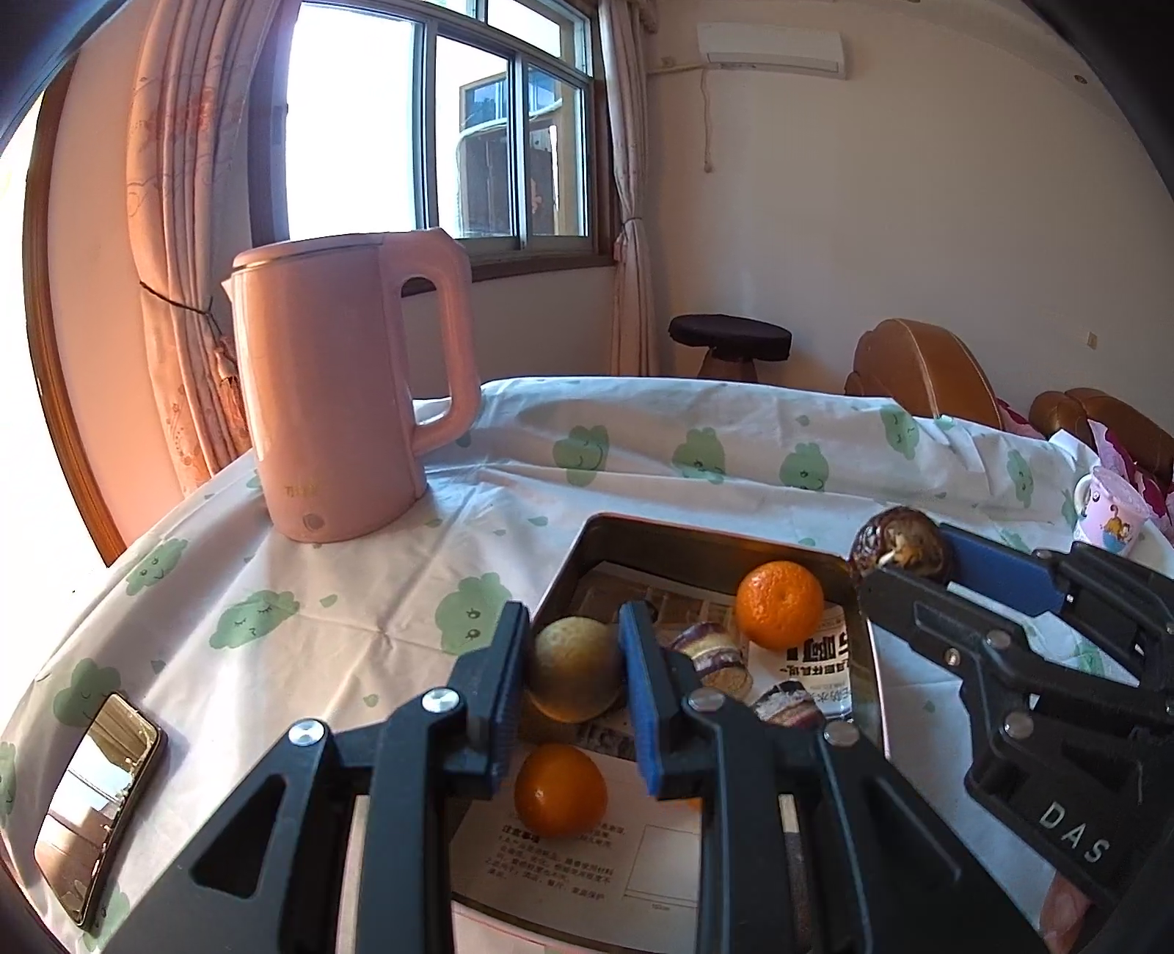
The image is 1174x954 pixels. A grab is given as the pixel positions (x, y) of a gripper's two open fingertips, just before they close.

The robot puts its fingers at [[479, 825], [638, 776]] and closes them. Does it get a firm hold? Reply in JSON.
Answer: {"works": true}

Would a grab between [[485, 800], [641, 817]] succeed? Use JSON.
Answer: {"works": true}

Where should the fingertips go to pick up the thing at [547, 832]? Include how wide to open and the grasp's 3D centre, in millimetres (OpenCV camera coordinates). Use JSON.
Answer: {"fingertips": [[490, 805], [633, 793]], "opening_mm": 55, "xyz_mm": [-5, 114, 143]}

